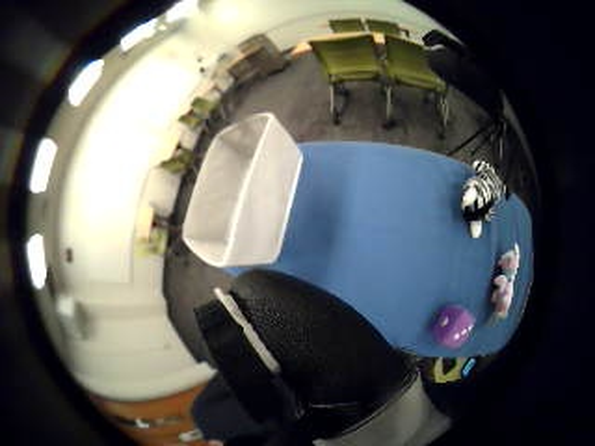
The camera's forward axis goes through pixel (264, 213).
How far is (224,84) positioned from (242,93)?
0.754m

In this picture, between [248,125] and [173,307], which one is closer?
[248,125]

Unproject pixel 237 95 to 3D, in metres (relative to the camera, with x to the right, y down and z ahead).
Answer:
(-0.576, -2.490, 2.460)

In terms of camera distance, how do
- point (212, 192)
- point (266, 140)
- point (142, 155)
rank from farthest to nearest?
1. point (142, 155)
2. point (212, 192)
3. point (266, 140)

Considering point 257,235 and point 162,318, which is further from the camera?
point 162,318

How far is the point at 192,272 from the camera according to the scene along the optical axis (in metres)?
1.770

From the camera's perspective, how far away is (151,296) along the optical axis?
201.7 cm

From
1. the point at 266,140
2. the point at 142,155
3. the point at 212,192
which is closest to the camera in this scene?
the point at 266,140

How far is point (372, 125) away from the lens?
0.921 m

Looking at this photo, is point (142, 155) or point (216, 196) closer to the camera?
point (216, 196)

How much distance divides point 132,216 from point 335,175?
2.733m

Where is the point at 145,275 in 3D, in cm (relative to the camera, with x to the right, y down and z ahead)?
(-210.9, 111.7, 196.3)

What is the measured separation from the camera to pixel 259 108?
1.848m

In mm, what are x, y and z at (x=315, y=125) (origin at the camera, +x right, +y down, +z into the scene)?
(504, -881, 1250)

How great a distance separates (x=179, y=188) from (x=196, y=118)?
136.6cm

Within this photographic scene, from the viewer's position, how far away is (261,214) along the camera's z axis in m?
0.303

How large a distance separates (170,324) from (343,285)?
3106 millimetres

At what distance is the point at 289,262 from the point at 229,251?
16.8cm

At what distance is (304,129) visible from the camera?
1.309m

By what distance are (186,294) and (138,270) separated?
42.11 inches

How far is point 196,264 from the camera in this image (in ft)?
5.766

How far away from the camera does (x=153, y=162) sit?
1967 millimetres

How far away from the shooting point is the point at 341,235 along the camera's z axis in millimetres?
298
